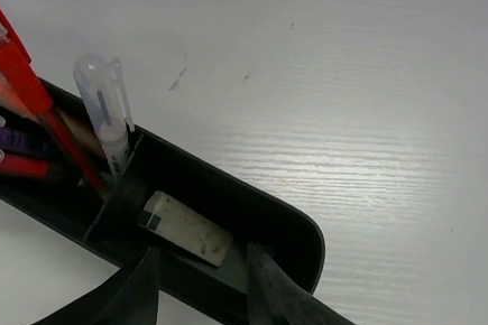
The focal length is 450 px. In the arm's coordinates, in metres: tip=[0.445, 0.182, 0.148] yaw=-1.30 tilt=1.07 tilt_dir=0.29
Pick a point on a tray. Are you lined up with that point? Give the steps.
Tray: at (296, 232)
Going straight down, the gripper lands at: (216, 267)
Error right in the picture ~ 0.036 m
Error up in the picture ~ 0.011 m
Picture right, in the arm's axes = (cos(yaw), sin(yaw)) = (cos(-1.30), sin(-1.30)) = (0.267, -0.964)
Picture up, in the arm's axes = (-sin(yaw), cos(yaw)) = (0.964, 0.267)
Move = error right * picture right + error up * picture up = 0.036 * (0.267, -0.964) + 0.011 * (0.964, 0.267) = (0.020, -0.032) m
New position = tip + move = (0.445, 0.182) + (0.020, -0.032) = (0.465, 0.150) m
Distance to move = sqrt(0.020**2 + (-0.032)**2) = 0.038 m
Lined up (within 0.02 m)? 0.038 >= 0.02, so no
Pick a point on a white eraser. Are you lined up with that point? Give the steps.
White eraser: at (187, 228)
Going straight down, the gripper lands at: (216, 267)
Error right in the picture ~ -0.014 m
Error up in the picture ~ 0.020 m
Picture right, in the arm's axes = (cos(yaw), sin(yaw)) = (cos(-1.30), sin(-1.30)) = (0.267, -0.964)
Picture up, in the arm's axes = (-sin(yaw), cos(yaw)) = (0.964, 0.267)
Move = error right * picture right + error up * picture up = -0.014 * (0.267, -0.964) + 0.020 * (0.964, 0.267) = (0.016, 0.019) m
New position = tip + move = (0.445, 0.182) + (0.016, 0.019) = (0.461, 0.201) m
Distance to move = sqrt(0.016**2 + 0.019**2) = 0.025 m
Lined up (within 0.02 m)? 0.025 >= 0.02, so no
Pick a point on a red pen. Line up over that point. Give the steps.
Red pen: at (2, 39)
Going straight down, the gripper lands at: (216, 267)
Error right in the picture ~ -0.071 m
Error up in the picture ~ 0.078 m
Picture right, in the arm's axes = (cos(yaw), sin(yaw)) = (cos(-1.30), sin(-1.30)) = (0.267, -0.964)
Picture up, in the arm's axes = (-sin(yaw), cos(yaw)) = (0.964, 0.267)
Move = error right * picture right + error up * picture up = -0.071 * (0.267, -0.964) + 0.078 * (0.964, 0.267) = (0.056, 0.089) m
New position = tip + move = (0.445, 0.182) + (0.056, 0.089) = (0.501, 0.271) m
Distance to move = sqrt(0.056**2 + 0.089**2) = 0.105 m
Lined up before moving (within 0.02 m)? 0.105 >= 0.02, so no
